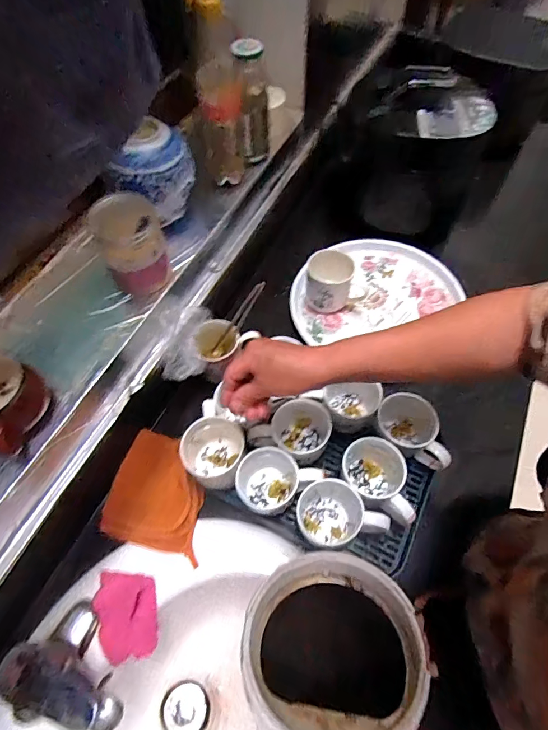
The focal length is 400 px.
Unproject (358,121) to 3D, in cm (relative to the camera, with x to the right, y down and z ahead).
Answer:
(14.7, -42.5, 70.0)

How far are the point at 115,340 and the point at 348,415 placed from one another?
0.35m

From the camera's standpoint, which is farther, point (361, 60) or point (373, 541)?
point (361, 60)

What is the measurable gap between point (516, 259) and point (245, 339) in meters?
0.82

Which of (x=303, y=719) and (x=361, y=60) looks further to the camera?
(x=361, y=60)

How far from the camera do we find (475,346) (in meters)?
0.37

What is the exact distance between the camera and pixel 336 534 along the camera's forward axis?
1.767 ft

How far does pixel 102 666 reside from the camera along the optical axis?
1.580 ft

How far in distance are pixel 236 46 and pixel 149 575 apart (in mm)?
748

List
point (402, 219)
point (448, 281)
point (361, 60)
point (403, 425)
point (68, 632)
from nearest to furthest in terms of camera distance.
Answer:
point (68, 632) < point (403, 425) < point (448, 281) < point (402, 219) < point (361, 60)

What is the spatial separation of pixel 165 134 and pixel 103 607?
0.63 m

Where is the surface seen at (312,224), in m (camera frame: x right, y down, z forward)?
(0.092, -0.334, 0.949)

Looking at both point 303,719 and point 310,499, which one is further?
point 310,499

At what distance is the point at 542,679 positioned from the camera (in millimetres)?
281

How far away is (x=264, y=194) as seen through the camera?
31.07 inches

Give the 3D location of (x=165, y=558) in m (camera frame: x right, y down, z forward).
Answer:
(-0.145, 0.259, 0.536)

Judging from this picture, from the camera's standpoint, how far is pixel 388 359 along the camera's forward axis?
38.8 centimetres

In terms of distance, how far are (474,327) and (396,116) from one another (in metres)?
0.51

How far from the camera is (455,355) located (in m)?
0.37

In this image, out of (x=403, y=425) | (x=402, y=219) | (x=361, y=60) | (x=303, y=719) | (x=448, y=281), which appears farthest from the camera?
(x=361, y=60)

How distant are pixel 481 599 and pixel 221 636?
1.188 feet

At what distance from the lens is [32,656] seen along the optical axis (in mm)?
431

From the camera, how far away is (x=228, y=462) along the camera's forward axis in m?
0.59
